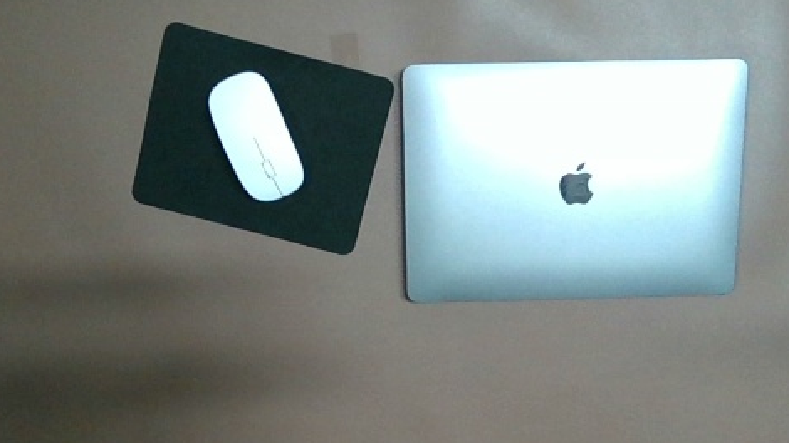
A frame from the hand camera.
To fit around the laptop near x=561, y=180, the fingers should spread 8.3 inches.
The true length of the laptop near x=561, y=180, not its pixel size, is 11.9 inches.
